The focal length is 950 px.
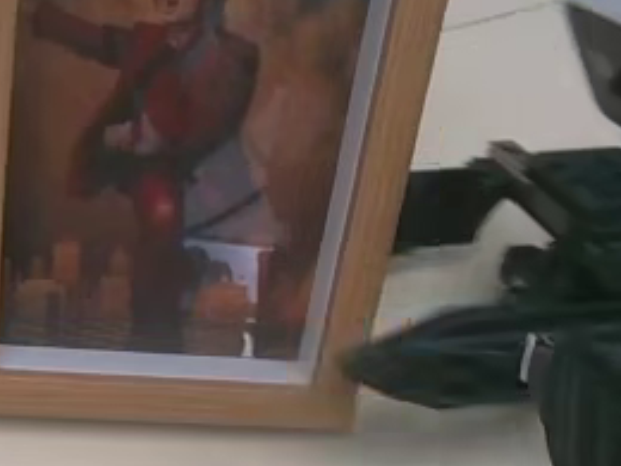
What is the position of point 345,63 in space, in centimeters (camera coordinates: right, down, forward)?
(0.8, -4.2, 24.5)

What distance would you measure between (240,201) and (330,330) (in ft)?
0.148

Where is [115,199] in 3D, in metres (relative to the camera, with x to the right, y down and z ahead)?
(-0.051, -0.009, 0.243)

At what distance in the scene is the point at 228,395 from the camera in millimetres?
263

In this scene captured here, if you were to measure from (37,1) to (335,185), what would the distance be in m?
0.090

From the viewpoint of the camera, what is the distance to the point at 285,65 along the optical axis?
0.242m

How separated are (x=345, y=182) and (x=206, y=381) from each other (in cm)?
6.6

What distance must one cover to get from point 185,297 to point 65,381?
0.040 metres

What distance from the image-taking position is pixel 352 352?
10.39 inches

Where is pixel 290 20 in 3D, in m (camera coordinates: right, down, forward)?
(-0.006, -0.052, 0.238)

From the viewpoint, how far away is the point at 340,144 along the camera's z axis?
25.2cm

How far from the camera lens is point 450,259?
0.343m

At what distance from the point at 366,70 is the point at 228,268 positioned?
0.207 ft

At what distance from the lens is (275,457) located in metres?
0.266

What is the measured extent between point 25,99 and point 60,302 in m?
0.056

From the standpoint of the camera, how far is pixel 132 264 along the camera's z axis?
250mm

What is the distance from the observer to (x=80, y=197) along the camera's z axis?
240 millimetres

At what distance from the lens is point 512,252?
0.318 metres
